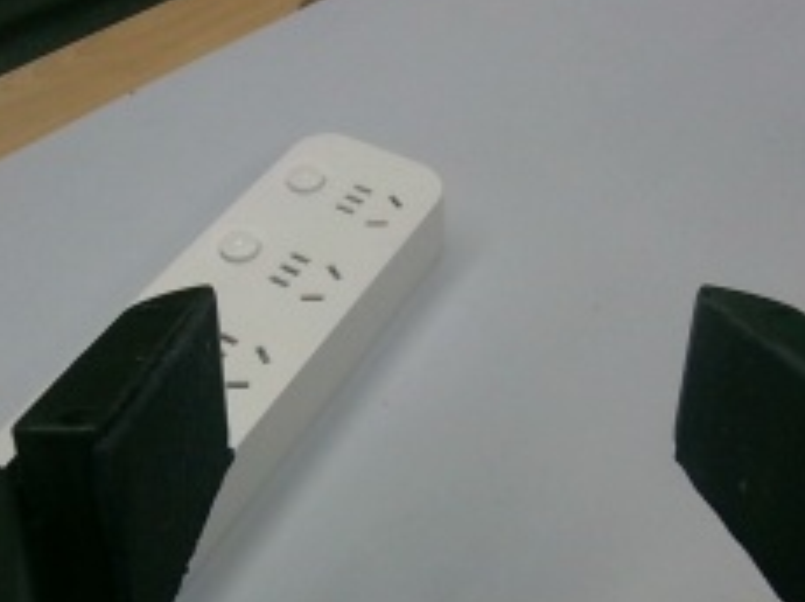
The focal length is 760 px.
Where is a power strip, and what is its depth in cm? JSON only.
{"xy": [316, 253], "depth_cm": 27.7}
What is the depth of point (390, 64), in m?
0.398
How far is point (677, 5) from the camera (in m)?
0.426
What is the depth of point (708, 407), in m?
0.101
